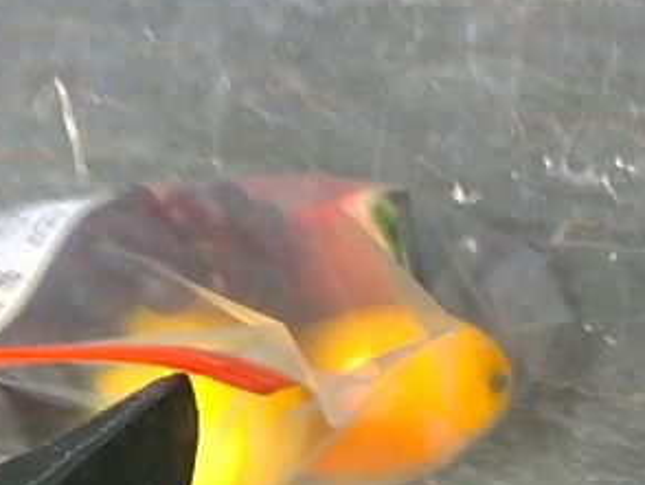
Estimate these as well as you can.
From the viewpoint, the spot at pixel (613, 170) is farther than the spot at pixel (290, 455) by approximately 4.0 in.
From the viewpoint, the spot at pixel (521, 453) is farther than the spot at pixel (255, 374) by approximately 3.5 in.
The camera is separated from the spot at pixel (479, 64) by 15.9 in.
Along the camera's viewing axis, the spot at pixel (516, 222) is 14.7 in out.
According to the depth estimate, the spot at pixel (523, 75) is 15.5 in from the camera.
